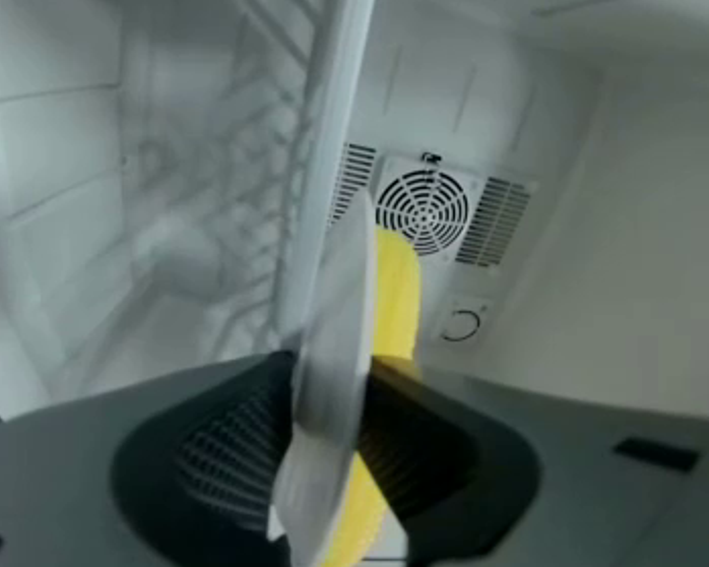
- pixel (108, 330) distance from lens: 23.6 centimeters
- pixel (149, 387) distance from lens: 7.0 centimeters
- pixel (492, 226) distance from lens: 27.4 centimeters
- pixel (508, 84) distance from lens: 19.7 centimeters
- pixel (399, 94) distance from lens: 20.4 centimeters
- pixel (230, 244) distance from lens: 28.4 centimeters
